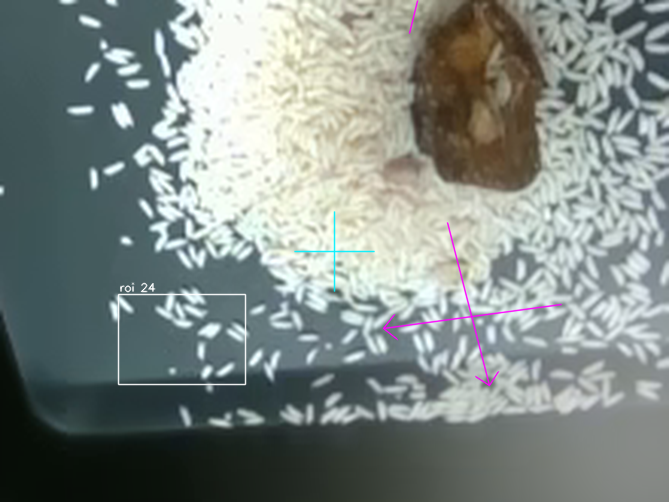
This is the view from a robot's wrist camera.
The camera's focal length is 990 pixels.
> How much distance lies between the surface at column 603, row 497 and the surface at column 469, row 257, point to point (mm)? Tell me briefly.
I'd say 71 mm.
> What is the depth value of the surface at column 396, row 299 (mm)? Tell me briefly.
Looks like 277 mm.
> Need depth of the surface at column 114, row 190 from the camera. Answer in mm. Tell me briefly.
Approximately 268 mm.
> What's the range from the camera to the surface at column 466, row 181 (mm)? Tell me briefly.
Approximately 234 mm.
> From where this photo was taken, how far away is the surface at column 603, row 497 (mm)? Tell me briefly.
Roughly 275 mm from the viewpoint.
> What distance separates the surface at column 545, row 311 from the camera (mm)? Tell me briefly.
It's roughly 275 mm from the lens.
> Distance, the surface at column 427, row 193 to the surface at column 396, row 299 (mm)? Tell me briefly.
That's roughly 33 mm.
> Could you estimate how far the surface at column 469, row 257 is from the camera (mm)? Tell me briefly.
269 mm or so.
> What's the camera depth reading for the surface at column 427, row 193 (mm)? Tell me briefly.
Depth: 260 mm.
